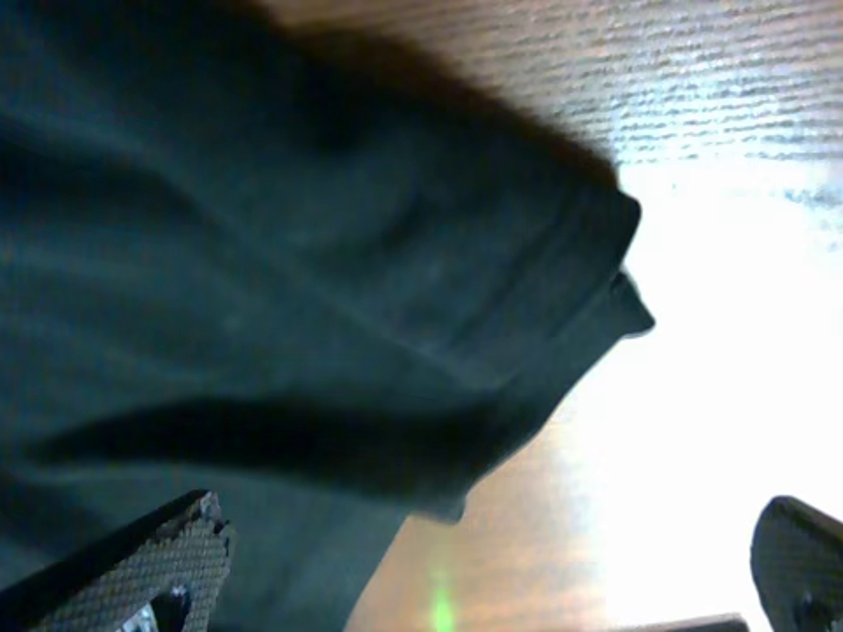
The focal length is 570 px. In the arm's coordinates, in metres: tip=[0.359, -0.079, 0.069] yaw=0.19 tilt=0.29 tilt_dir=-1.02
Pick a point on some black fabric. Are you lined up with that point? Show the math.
Black fabric: at (285, 297)
Spot straight below the gripper: (461, 280)
Error right in the image ≈ -0.048 m
Error up in the image ≈ -0.010 m
Image right, in the arm's axes = (cos(yaw), sin(yaw)) = (cos(0.19), sin(0.19)) = (0.982, 0.189)
Image up, in the arm's axes = (-sin(yaw), cos(yaw)) = (-0.189, 0.982)
Move = error right · image right + error up · image up = -0.048 · (0.982, 0.189) + (-0.010) · (-0.189, 0.982) = (-0.045, -0.019) m
Goal = tip + move = (0.359, -0.079) + (-0.045, -0.019) = (0.314, -0.098) m
Distance to move = √((-0.045)² + (-0.019)²) = 0.049 m
Lined up (within 0.02 m)? 0.049 ≥ 0.02, so no
